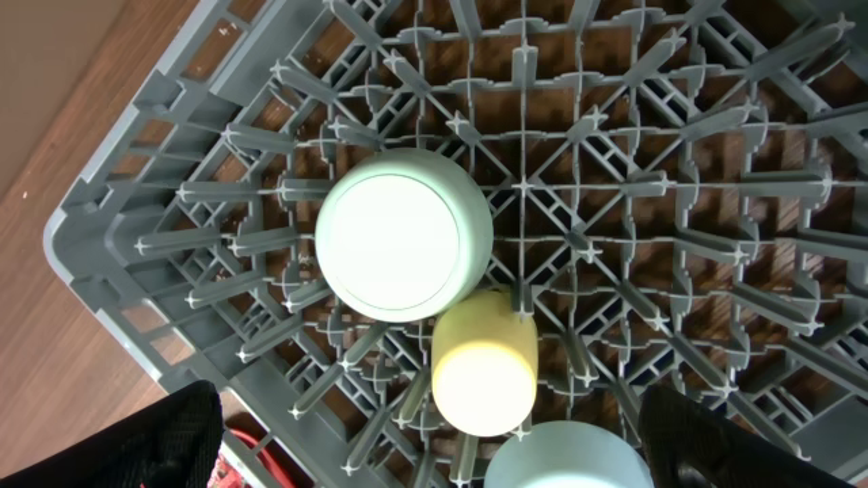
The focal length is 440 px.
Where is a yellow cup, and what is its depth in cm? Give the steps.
Position in the image: (483, 340)
Opposite edges: (433, 363), (537, 363)
Apparent size = 537 - 433 = 104 px
True size ≈ 5.9 cm
Distance from the camera = focal length × true size / apparent size = 440 × 5.9 / 104 = 25.0 cm
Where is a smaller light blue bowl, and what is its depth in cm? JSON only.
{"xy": [571, 454], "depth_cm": 27.9}
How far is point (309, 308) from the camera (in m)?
0.38
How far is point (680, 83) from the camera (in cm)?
30.0
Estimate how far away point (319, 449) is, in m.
0.35
